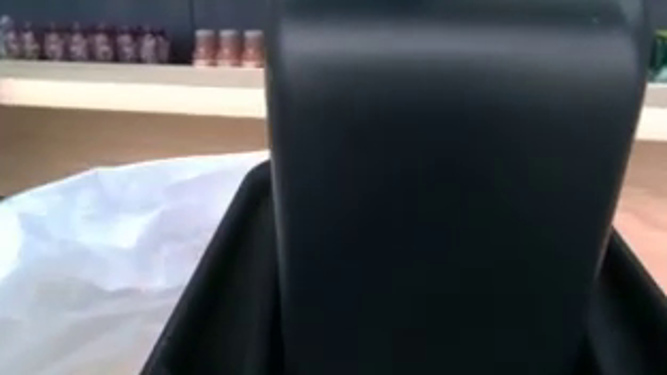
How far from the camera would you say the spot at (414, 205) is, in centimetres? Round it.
7

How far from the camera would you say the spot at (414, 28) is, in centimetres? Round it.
6

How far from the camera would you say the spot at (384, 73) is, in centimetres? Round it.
6

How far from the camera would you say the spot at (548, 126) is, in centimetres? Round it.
6

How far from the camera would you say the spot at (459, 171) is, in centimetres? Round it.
7

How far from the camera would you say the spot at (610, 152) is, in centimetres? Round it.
7

